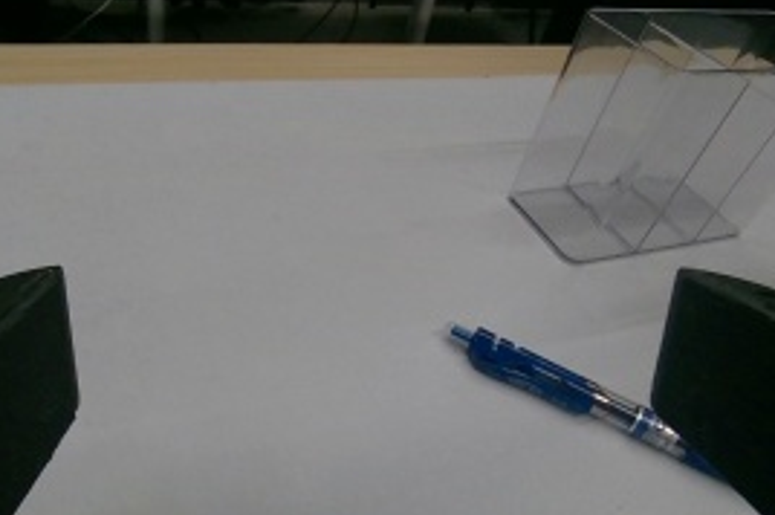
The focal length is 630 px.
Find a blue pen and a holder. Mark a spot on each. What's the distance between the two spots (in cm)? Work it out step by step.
Blue pen: at (501, 360), depth ≈ 24.4 cm
Holder: at (683, 120), depth ≈ 25.9 cm
Difference in the image plane ≈ 12.7 cm
Depth difference = 25.9 − 24.4 = 1.5 cm
Straight-line distance = √(difference in the image plane² + depth difference²) = √(12.7² + 1.5²) = 12.8 cm
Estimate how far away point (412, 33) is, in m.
1.759
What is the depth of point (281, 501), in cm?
19.4
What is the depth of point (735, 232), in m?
0.349
